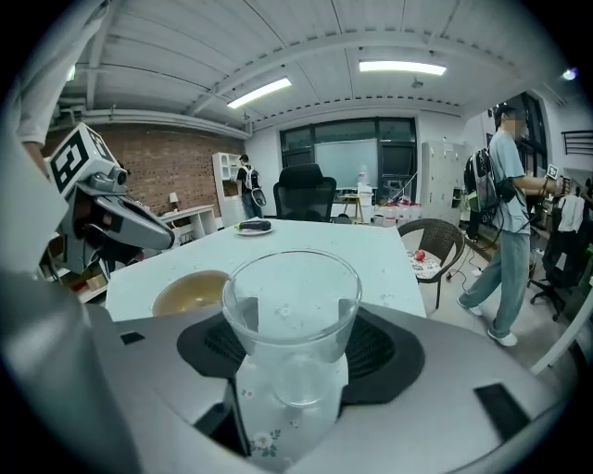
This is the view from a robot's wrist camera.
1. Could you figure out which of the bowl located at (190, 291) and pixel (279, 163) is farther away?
pixel (279, 163)
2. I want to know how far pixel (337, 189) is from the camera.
approximately 3.50 m
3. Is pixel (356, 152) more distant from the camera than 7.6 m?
no
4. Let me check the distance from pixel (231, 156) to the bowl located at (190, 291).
approximately 3.87 m
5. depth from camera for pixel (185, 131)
approximately 2.14 m
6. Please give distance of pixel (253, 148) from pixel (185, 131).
approximately 1.96 m
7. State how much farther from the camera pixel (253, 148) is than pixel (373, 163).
approximately 0.79 m
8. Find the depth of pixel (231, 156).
approximately 3.13 m
